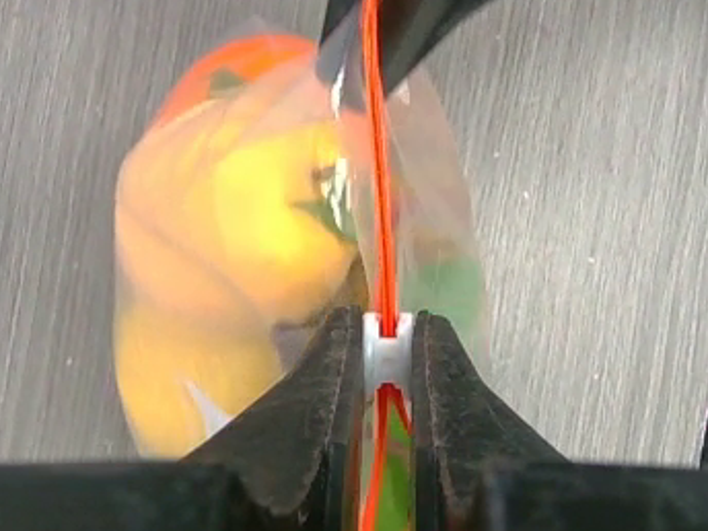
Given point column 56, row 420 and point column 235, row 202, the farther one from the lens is point column 56, row 420.
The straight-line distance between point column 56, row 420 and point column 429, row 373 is 31.5cm.
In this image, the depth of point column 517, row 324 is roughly 38.3cm.
